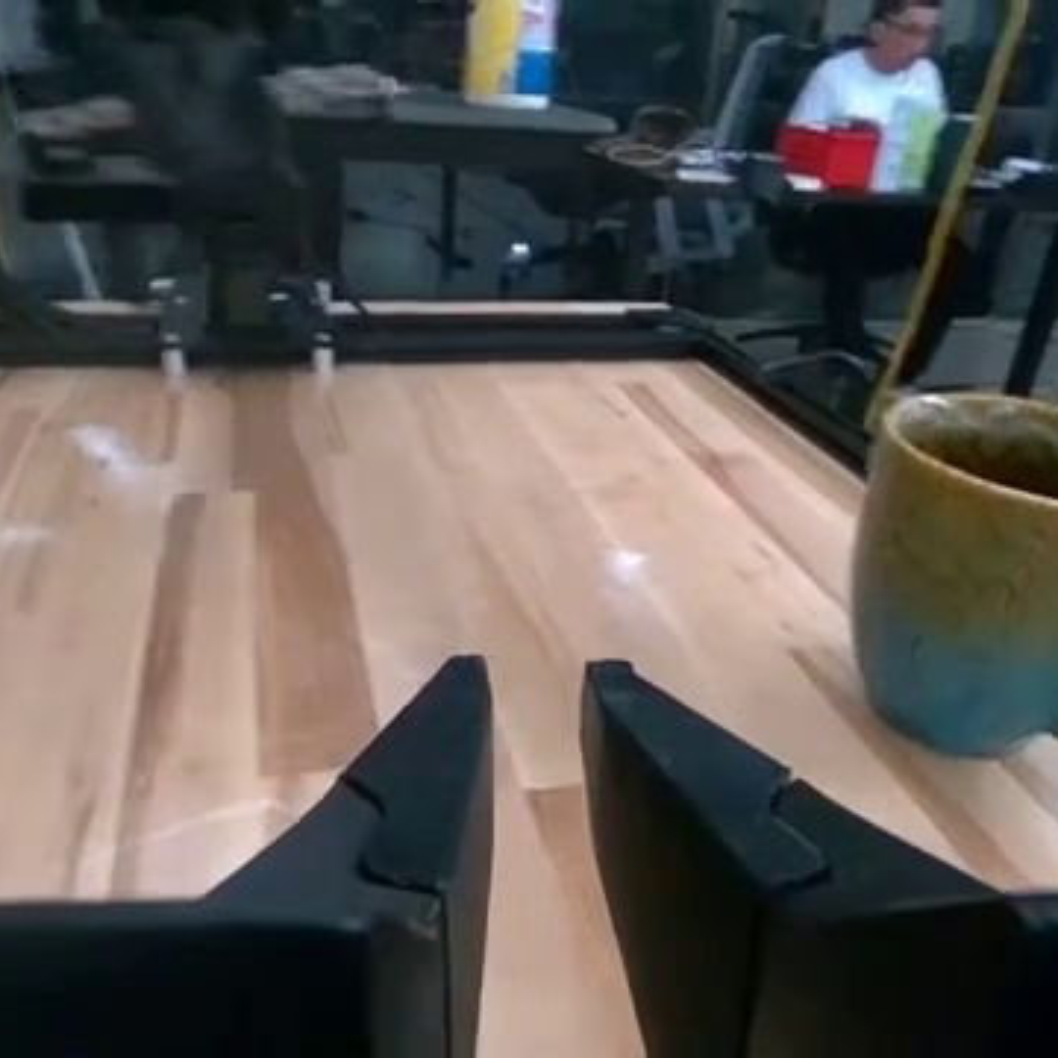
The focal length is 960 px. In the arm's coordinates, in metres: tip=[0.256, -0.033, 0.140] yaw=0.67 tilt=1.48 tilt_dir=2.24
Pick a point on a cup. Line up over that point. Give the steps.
Cup: at (1038, 509)
Spot straight below the gripper: below the picture
Offset right in the picture ≈ 0.165 m
Offset up in the picture ≈ 0.171 m
Picture right, in the arm's axes = (cos(yaw), sin(yaw)) = (cos(0.67), sin(0.67)) = (0.784, 0.621)
Picture up, in the arm's axes = (-sin(yaw), cos(yaw)) = (-0.621, 0.784)
Move = offset right × picture right + offset up × picture up = 0.165 × (0.784, 0.621) + 0.171 × (-0.621, 0.784) = (0.023, 0.237) m
New position = tip + move = (0.256, -0.033) + (0.023, 0.237) = (0.279, 0.204) m
Length of the move = √(0.023² + 0.237²) = 0.238 m
Lined up before moving (within 0.02 m)? 0.238 ≥ 0.02, so no
